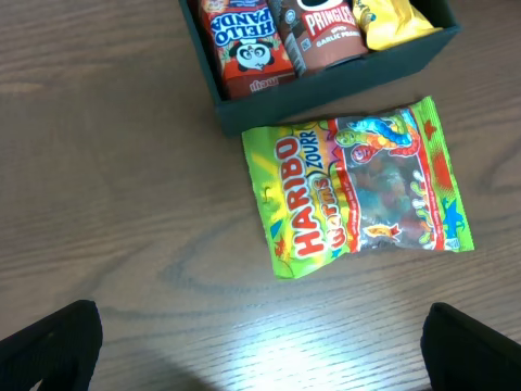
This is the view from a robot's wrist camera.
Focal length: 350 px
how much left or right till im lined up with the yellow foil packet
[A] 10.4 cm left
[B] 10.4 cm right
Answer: [B]
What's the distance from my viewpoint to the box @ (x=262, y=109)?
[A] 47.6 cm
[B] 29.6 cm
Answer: [B]
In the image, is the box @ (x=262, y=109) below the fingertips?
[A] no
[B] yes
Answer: [A]
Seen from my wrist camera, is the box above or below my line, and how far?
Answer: 0.7 cm up.
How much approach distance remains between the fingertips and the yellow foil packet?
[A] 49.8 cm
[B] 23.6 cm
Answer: [B]
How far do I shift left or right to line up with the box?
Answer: 0.2 cm right.
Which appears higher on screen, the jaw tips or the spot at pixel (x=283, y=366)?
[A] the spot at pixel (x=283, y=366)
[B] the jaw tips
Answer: [B]
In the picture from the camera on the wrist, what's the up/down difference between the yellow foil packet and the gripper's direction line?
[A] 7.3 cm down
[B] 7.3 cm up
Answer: [B]
